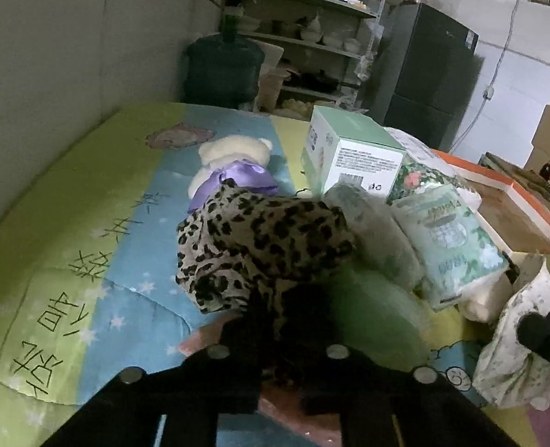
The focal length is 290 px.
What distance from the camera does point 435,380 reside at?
0.201 ft

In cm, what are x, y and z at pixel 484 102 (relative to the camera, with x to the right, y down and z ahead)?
(155.5, -90.3, 155.8)

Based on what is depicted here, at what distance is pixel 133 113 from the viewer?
35.1cm

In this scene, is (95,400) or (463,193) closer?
(95,400)

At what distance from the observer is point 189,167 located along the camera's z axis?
0.826 ft

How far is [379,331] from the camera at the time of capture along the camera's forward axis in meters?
0.107

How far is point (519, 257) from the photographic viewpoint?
188mm

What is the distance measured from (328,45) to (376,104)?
1.849 feet

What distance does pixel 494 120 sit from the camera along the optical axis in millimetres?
1484

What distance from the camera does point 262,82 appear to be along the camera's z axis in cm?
122.6

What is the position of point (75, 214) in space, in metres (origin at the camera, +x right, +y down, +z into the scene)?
(-0.148, -0.007, 0.174)

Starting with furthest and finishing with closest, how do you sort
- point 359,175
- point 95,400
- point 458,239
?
point 359,175 > point 458,239 > point 95,400

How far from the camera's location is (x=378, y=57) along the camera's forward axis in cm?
183.6

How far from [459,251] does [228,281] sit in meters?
0.124

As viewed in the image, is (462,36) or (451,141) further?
(451,141)

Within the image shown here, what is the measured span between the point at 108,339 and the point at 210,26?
1.392 meters

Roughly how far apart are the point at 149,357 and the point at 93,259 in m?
0.075

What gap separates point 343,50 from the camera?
1.628 meters

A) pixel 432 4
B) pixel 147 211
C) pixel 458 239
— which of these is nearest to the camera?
pixel 458 239

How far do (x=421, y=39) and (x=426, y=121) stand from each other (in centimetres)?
63.1

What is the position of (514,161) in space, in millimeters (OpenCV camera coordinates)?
(1565, -402, 1339)

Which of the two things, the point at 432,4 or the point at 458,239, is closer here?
the point at 458,239

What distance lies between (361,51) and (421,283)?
6.594 ft
